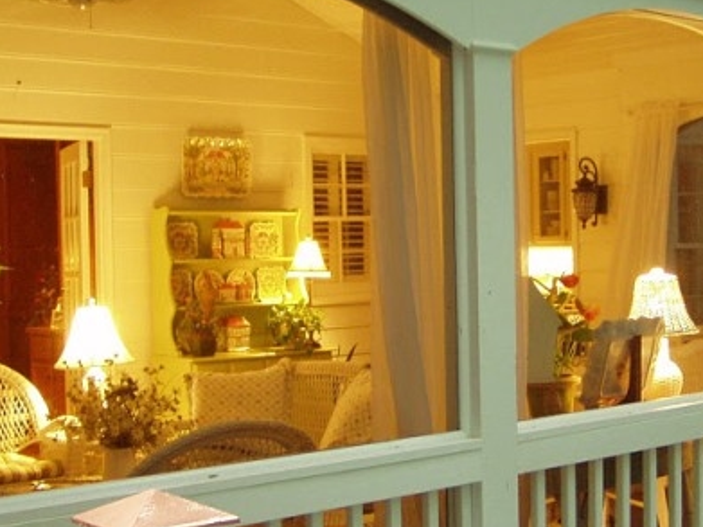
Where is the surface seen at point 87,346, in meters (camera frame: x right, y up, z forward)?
(-1.21, -0.38, 5.80)

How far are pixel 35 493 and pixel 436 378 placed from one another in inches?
52.0

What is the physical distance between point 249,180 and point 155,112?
0.72 meters

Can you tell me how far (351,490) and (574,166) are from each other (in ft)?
18.9

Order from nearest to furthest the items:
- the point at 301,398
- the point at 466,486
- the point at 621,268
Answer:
the point at 466,486 < the point at 301,398 < the point at 621,268

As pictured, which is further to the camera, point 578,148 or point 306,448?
point 578,148

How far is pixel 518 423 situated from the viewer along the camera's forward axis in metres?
3.47

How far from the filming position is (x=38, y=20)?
23.6 feet

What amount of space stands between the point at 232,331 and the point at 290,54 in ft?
6.34

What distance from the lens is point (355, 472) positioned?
121 inches

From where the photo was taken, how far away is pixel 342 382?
632 cm

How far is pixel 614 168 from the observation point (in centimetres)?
824

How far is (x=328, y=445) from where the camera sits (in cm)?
473

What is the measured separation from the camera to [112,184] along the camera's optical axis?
758cm

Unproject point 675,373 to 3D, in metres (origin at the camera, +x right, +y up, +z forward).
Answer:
(1.44, -0.49, 5.51)

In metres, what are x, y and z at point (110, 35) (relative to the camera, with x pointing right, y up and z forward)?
(-1.42, 1.35, 7.50)

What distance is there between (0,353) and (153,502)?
786 centimetres

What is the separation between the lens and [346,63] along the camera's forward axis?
8.60 metres

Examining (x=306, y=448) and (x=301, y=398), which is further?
(x=301, y=398)

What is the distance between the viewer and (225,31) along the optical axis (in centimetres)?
796

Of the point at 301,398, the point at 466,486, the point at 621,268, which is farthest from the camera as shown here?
the point at 621,268

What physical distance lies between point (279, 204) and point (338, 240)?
0.53 metres

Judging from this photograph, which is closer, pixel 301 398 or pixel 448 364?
pixel 448 364
